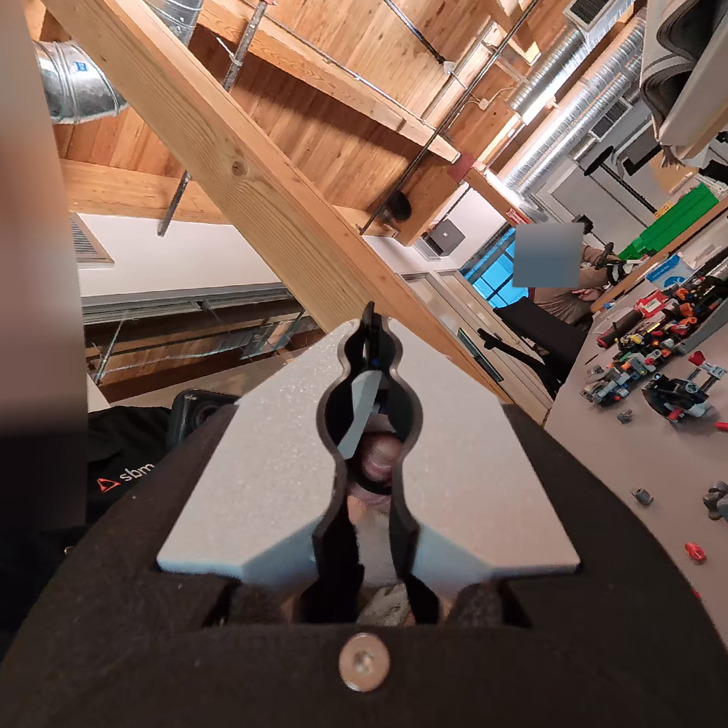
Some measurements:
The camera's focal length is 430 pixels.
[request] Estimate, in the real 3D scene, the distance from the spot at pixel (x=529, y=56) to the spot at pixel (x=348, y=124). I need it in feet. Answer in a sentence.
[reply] They're about 7.2 feet apart.
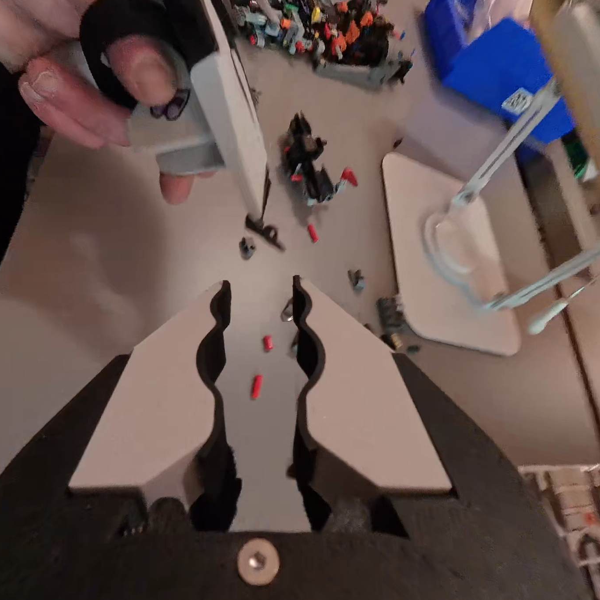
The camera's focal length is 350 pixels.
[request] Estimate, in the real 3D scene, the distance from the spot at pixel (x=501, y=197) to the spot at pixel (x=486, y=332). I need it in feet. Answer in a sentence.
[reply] They're about 0.8 feet apart.
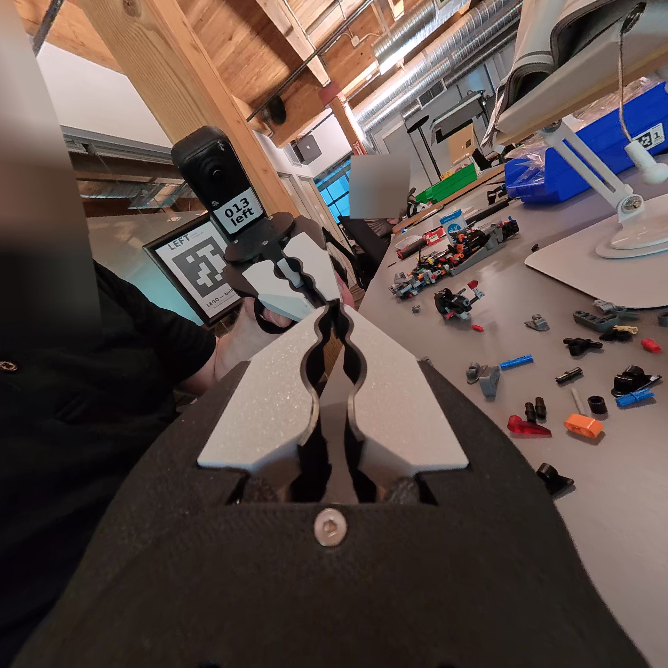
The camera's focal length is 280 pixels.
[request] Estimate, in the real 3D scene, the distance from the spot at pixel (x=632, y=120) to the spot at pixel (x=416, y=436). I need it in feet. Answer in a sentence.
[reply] They're about 2.3 feet apart.
